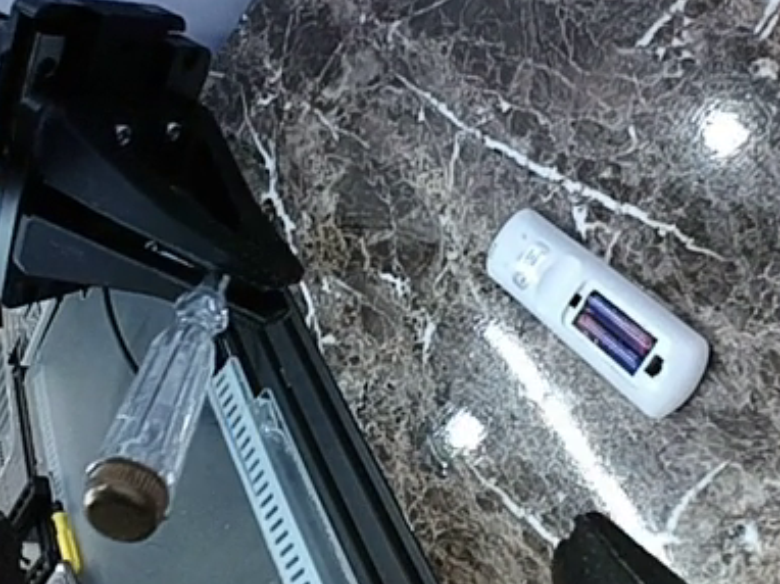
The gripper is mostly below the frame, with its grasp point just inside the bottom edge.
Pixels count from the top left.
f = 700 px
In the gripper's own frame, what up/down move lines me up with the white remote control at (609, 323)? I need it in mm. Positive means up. -102
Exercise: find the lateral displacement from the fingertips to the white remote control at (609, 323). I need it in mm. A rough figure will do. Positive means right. 156
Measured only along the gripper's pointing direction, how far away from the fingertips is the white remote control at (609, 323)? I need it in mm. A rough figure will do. 198
